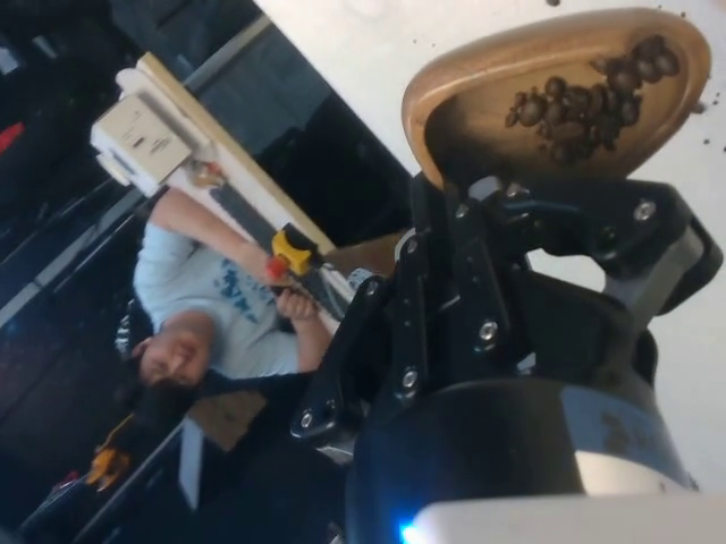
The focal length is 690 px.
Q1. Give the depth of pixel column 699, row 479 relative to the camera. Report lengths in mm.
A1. The camera is 850 millimeters from pixel column 699, row 479.

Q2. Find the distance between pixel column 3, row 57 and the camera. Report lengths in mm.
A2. About 2452 millimeters.

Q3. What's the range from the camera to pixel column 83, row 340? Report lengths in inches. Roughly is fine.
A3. Roughly 169 inches from the viewpoint.

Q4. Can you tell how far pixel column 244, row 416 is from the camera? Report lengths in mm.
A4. Maybe 3398 millimeters.

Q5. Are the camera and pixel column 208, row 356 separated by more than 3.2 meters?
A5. no

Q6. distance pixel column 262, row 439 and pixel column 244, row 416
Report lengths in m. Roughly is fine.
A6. Approximately 0.17 meters.

